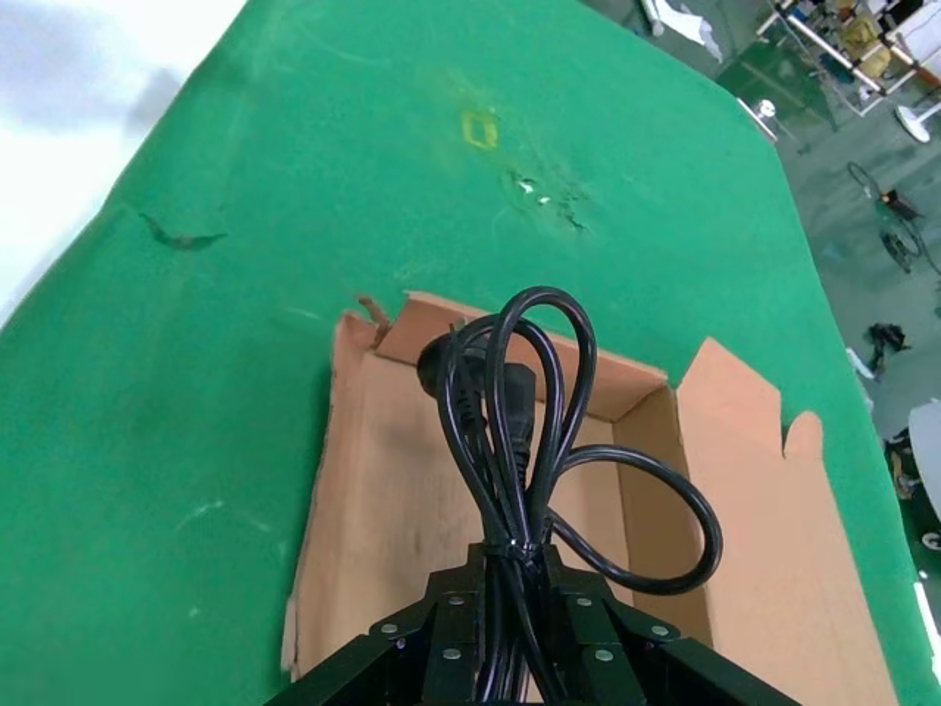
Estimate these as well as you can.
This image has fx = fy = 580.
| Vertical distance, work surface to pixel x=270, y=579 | 0.0 cm |
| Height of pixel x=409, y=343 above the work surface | 2.2 cm |
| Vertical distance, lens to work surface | 27.8 cm |
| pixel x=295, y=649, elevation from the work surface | 4.0 cm |
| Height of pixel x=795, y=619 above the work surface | 1.6 cm |
